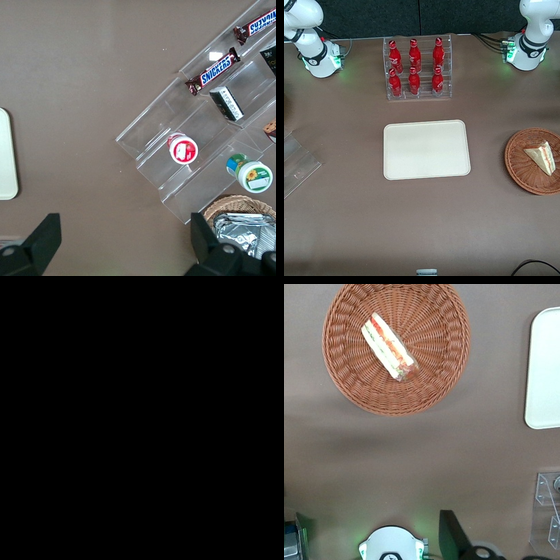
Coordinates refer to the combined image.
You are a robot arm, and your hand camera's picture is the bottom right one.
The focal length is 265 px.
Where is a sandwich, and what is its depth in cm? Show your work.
Pixel: (388, 347)
Edges: (376, 355), (399, 339)
Apparent size = sqrt((399 - 376)^2 + (355 - 339)^2) = 28 px
Actual size ≈ 5.2 cm
Distance from the camera = focal length * actual size / apparent size = 265 * 5.2 / 28 = 49.2 cm
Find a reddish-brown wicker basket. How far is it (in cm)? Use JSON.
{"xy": [354, 378], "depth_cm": 58.7}
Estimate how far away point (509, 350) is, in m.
0.575
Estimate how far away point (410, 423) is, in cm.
64.2
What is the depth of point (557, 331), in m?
0.557
